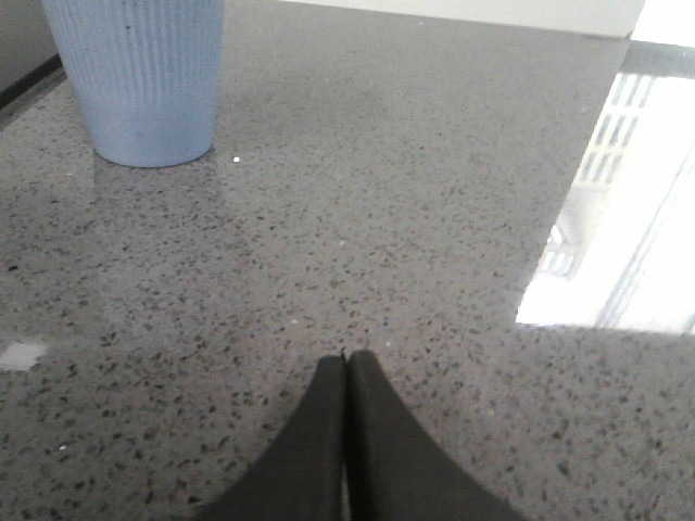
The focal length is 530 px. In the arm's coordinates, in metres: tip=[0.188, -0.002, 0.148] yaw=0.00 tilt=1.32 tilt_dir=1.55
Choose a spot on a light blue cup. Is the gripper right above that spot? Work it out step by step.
Light blue cup: at (141, 59)
Where the gripper would land: (345, 479)
Gap right in the image ≈ -0.083 m
Gap up in the image ≈ 0.141 m
Image right, in the arm's axes = (cos(yaw), sin(yaw)) = (cos(0.00), sin(0.00)) = (1.000, 0.000)
Image up, in the arm's axes = (-sin(yaw), cos(yaw)) = (0.000, 1.000)
Move = gap right · image right + gap up · image up = -0.083 · (1.000, 0.000) + 0.141 · (0.000, 1.000) = (-0.083, 0.141) m
New position = tip + move = (0.188, -0.002) + (-0.083, 0.141) = (0.105, 0.139) m
Distance to move = √((-0.083)² + 0.141²) = 0.164 m
Lined up (within 0.02 m)? 0.164 ≥ 0.02, so no
